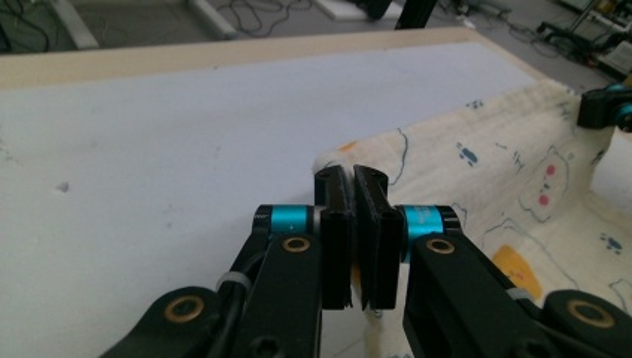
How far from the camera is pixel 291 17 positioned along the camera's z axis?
1.946 meters

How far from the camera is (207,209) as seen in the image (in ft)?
0.594

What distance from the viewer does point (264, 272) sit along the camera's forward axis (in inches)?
2.42

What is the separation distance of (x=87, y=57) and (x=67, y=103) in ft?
0.200

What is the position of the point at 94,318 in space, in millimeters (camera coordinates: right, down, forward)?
(-93, 58, 134)

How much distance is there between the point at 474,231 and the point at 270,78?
0.659ft

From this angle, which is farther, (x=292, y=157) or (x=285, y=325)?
(x=292, y=157)

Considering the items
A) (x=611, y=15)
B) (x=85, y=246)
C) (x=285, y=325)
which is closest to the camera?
(x=285, y=325)

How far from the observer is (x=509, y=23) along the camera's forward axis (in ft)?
9.656

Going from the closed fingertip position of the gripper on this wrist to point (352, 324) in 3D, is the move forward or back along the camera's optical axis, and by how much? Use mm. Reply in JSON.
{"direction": "forward", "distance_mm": 44}

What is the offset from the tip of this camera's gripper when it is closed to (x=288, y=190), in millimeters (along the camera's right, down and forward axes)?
(-27, 0, 90)

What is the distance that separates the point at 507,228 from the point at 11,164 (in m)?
0.296

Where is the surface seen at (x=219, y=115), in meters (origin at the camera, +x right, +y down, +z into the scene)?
(-0.070, -0.046, 0.235)

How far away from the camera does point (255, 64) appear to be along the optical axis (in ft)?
0.955

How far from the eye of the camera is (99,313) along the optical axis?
135mm

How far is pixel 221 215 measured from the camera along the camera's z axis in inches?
7.10

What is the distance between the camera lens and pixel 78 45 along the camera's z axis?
3.955 ft

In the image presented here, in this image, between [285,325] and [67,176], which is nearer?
[285,325]

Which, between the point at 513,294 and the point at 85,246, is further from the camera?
the point at 85,246

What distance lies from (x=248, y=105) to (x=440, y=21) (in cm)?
273.0

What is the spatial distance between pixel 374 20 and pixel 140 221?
231.4 centimetres

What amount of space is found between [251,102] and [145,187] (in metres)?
0.107

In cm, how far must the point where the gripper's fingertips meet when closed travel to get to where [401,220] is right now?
3.8

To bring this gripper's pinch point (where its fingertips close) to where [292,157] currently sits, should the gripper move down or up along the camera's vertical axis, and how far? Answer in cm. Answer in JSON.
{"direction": "up", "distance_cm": 2.2}

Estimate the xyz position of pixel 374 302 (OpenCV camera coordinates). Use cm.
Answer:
(1.5, 3.1, 8.1)

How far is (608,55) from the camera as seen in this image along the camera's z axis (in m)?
2.597

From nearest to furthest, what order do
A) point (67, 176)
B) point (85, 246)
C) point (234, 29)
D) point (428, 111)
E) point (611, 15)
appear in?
point (85, 246) → point (67, 176) → point (428, 111) → point (234, 29) → point (611, 15)
